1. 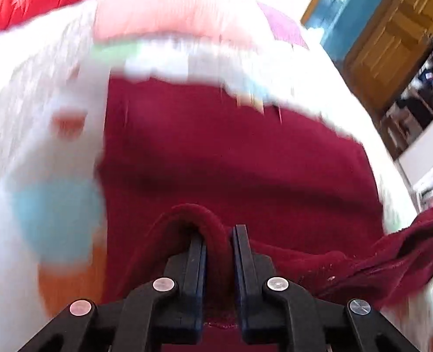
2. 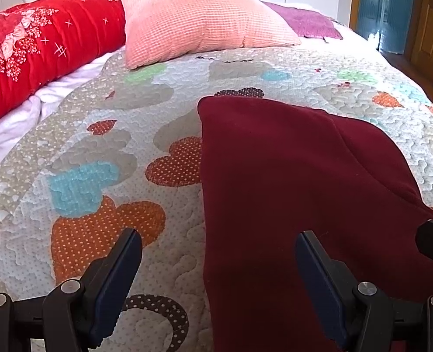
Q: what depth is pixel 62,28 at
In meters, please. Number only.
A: 0.47
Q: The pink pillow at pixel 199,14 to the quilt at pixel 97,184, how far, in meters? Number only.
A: 0.41
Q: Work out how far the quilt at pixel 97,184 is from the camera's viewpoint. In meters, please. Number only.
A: 0.27
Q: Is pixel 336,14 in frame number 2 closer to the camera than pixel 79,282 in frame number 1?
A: no
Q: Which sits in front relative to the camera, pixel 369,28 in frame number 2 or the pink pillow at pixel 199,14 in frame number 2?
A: pink pillow at pixel 199,14 in frame number 2
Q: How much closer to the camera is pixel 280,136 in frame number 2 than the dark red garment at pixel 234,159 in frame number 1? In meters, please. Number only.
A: 0.10
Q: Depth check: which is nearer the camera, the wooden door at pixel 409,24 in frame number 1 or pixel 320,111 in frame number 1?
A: pixel 320,111 in frame number 1
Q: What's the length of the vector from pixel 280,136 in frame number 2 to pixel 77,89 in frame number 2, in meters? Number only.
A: 0.42
